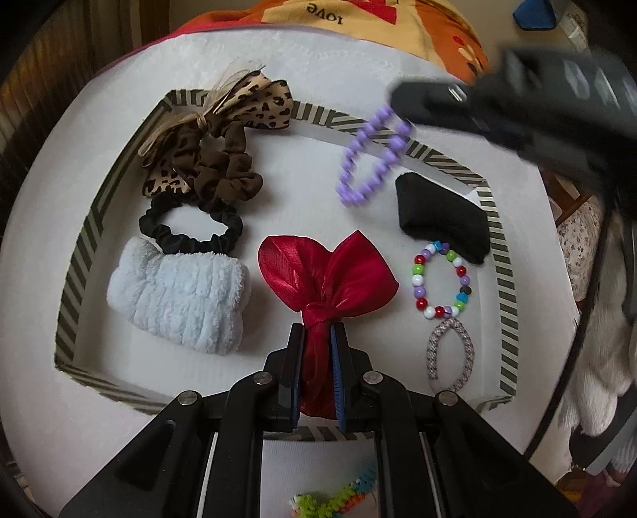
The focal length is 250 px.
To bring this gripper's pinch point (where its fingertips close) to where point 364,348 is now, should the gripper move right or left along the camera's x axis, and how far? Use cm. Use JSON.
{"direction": "right", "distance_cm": 3.1}

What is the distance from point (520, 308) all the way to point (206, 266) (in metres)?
0.326

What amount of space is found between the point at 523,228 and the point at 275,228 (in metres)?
0.366

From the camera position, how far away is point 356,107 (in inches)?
8.07

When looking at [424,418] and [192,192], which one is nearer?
[424,418]

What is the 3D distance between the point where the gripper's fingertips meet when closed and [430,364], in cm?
9.5

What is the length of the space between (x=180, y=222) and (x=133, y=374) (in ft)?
0.350

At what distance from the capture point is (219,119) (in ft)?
0.483

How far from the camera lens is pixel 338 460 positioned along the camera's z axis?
0.414 feet

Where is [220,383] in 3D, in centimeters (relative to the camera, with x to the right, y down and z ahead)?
(-5.8, 6.9, 12.5)

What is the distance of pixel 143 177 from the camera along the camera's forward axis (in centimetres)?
14.3

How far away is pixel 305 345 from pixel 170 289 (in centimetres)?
6.9

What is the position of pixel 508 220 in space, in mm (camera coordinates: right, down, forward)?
(267, -65, 265)

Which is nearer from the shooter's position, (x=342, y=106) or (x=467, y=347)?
(x=467, y=347)

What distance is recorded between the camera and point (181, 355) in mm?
123

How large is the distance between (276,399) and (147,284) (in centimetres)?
8.2

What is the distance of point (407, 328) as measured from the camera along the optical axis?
169 mm

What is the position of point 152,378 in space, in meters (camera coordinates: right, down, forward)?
(-0.101, 0.068, 0.113)

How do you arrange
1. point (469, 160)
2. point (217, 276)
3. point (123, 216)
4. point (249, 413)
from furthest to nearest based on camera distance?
point (469, 160) > point (123, 216) > point (217, 276) > point (249, 413)

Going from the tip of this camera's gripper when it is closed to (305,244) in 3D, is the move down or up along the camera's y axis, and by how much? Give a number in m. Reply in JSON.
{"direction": "up", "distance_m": 0.046}

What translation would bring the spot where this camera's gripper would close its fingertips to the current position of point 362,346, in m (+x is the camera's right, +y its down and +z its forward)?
(0.029, 0.018, 0.025)

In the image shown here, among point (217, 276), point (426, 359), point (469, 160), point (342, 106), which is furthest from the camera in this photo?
point (469, 160)

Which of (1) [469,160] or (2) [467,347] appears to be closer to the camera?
(2) [467,347]

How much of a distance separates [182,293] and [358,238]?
0.097 meters

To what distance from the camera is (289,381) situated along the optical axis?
0.252ft

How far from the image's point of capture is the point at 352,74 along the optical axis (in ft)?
0.663

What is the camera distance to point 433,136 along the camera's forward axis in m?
0.232
